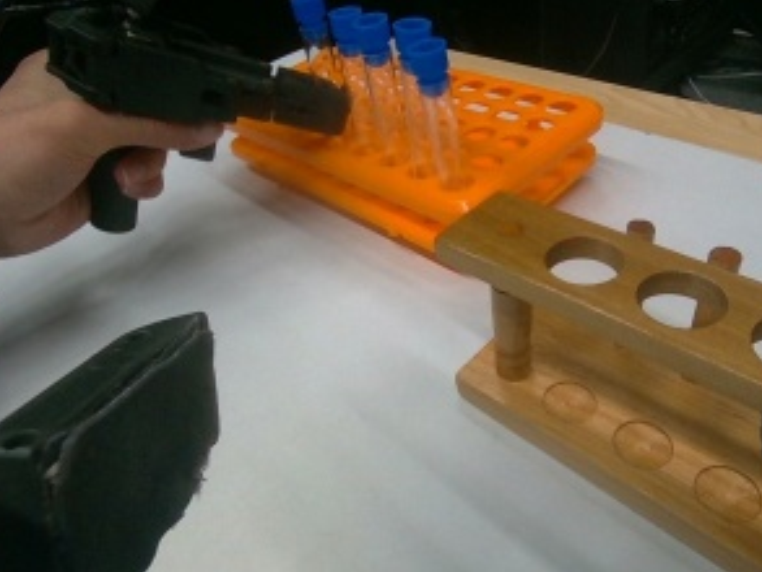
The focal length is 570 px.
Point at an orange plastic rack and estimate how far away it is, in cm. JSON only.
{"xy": [529, 126], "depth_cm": 31.5}
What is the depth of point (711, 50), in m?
1.83
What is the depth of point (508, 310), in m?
0.20
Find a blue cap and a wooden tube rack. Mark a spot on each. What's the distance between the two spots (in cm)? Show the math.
Blue cap: pixel (373, 24), depth ≈ 25.4 cm
Wooden tube rack: pixel (628, 391), depth ≈ 21.4 cm
Gap across the image ≈ 18.8 cm
Depth gap = 25.4 − 21.4 = 4.0 cm
Total distance = √(gap across the image² + depth gap²) = √(18.8² + 4.0²) = 19.2 cm
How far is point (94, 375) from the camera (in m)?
0.07
